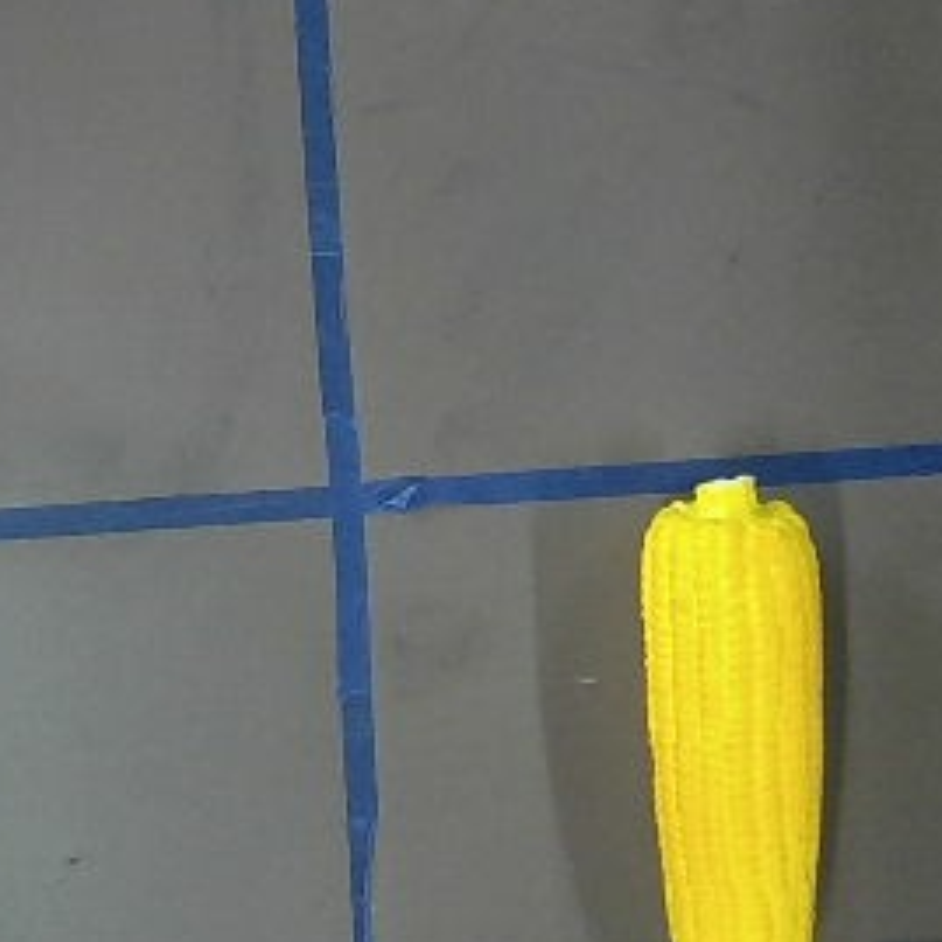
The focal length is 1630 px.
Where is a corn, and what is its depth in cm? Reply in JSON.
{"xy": [733, 576], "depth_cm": 46.1}
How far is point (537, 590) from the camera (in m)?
0.51
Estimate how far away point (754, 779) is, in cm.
46.6
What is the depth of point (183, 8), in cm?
49.0
